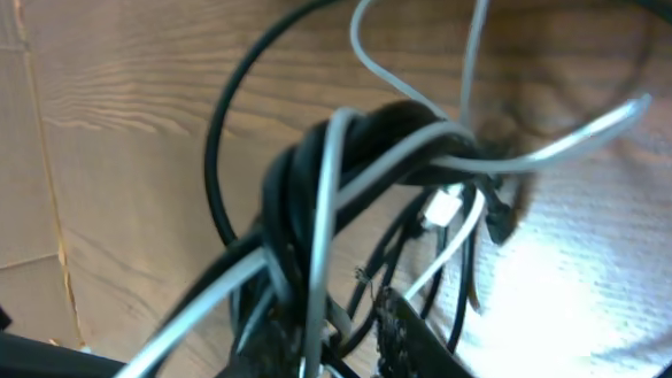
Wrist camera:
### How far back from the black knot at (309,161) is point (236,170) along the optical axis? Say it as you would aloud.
Twenty-three centimetres

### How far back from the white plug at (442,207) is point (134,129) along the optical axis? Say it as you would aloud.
Twenty-four centimetres

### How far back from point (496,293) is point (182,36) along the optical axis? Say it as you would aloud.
Fourteen centimetres

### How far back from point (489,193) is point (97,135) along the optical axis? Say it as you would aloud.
Thirty-three centimetres

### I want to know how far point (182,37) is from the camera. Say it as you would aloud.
Thirty-three centimetres

